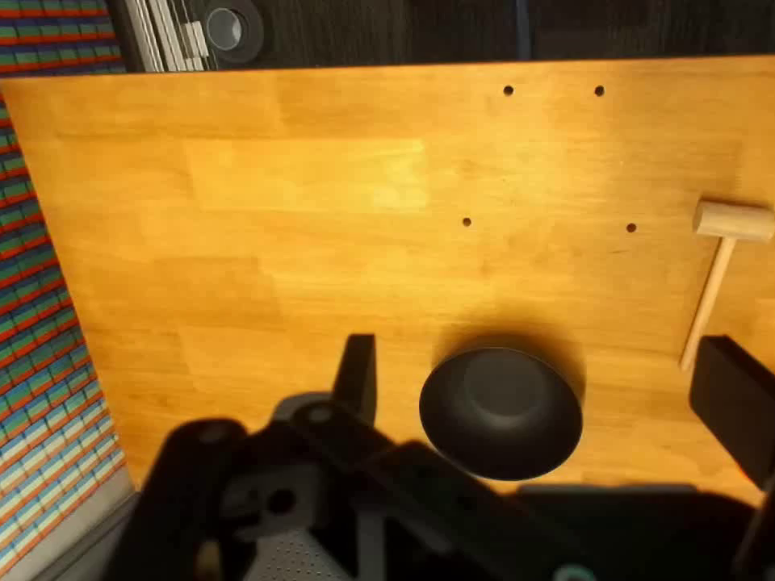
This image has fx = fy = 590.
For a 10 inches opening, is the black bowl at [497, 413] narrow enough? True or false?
true
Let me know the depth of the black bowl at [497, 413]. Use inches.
about 27.3 inches
